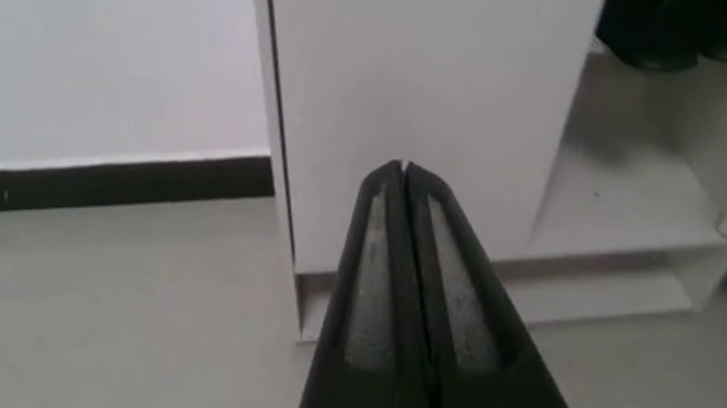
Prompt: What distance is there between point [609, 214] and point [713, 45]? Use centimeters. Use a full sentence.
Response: The 3D distance between point [609, 214] and point [713, 45] comes to 19.7cm.

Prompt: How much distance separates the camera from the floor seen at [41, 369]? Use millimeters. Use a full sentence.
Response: From the viewpoint of this photo, the floor seen at [41, 369] is 614mm away.

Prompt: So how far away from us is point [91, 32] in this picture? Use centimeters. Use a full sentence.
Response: Point [91, 32] has a depth from the camera of 62.0cm.

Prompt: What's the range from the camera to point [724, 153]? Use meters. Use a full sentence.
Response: The distance between the lens and point [724, 153] is 0.604m.

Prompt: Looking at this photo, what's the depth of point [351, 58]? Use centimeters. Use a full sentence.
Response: In camera coordinates, point [351, 58] has a depth of 39.7cm.

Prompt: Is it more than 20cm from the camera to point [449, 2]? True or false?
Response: True.

